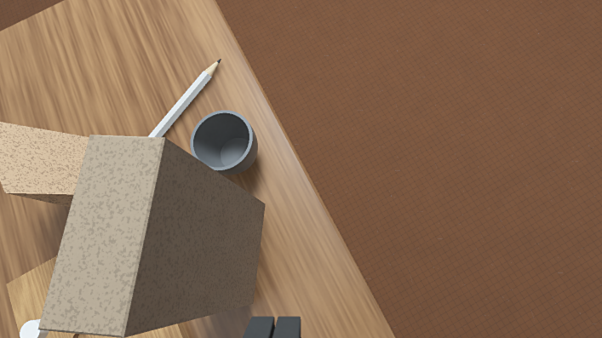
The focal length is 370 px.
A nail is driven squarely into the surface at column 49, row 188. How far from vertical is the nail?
73 degrees
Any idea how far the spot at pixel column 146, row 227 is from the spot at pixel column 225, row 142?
17.8 centimeters
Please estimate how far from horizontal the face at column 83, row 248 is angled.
0 degrees
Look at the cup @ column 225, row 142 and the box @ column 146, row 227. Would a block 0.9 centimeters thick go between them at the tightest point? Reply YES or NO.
YES
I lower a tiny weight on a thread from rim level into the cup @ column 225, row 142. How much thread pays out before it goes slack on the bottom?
3.4 centimeters
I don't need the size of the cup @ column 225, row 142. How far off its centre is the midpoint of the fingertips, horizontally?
14.0 centimeters
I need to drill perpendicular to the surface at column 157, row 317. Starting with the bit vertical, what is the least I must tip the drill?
90 degrees
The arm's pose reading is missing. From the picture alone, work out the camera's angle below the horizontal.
71 degrees
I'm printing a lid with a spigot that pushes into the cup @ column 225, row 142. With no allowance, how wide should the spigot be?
4.3 centimeters
